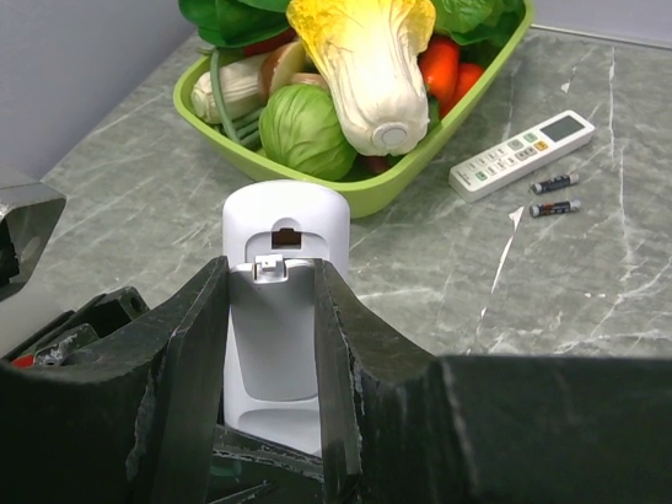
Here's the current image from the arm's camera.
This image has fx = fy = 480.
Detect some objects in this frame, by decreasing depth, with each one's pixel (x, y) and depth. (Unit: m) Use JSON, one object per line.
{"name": "red chili pepper", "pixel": [269, 44], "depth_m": 0.528}
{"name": "red chili pepper", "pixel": [468, 74], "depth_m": 0.500}
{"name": "brown mushroom", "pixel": [299, 78], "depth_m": 0.496}
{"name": "brown mushroom", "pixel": [277, 71], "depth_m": 0.476}
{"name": "red chili pepper", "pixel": [439, 65], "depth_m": 0.472}
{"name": "white remote control", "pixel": [496, 167], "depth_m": 0.459}
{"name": "small battery", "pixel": [563, 181], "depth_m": 0.454}
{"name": "small battery", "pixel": [541, 210], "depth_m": 0.441}
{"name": "green round cabbage", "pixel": [300, 128], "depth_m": 0.429}
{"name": "white remote holder", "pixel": [270, 387], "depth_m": 0.169}

